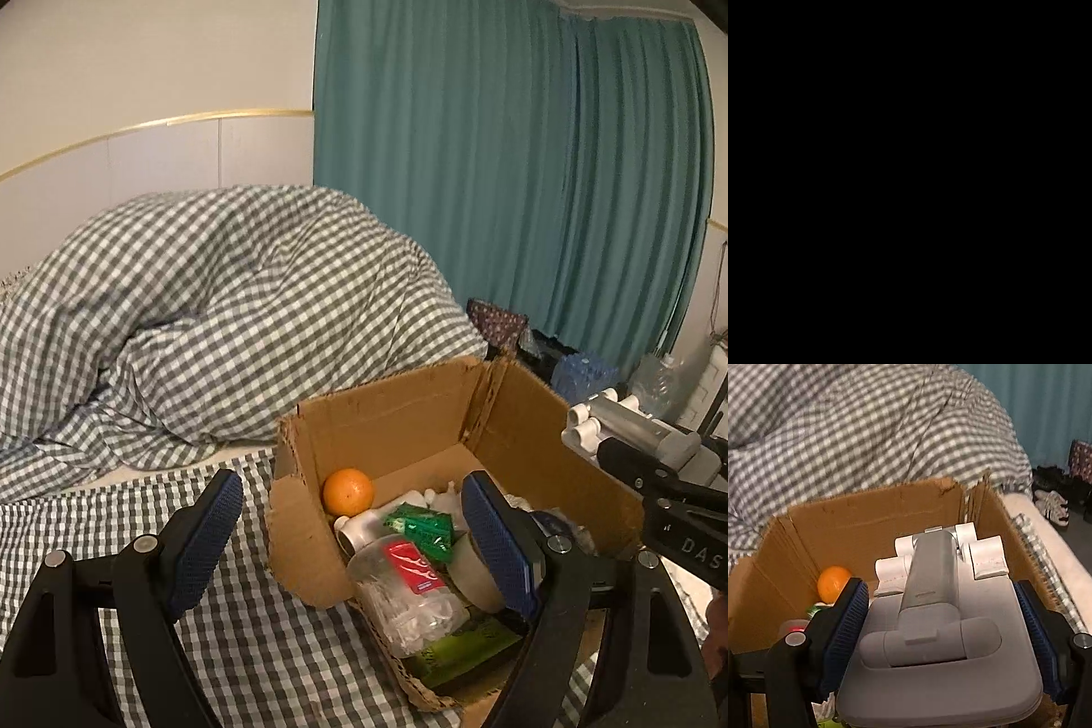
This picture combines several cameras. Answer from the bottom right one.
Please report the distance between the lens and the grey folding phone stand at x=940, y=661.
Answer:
8.2 centimetres
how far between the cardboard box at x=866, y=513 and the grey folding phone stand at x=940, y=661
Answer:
26.6 centimetres
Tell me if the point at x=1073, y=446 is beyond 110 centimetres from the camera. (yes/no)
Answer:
Yes
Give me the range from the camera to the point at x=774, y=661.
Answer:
7.1 centimetres
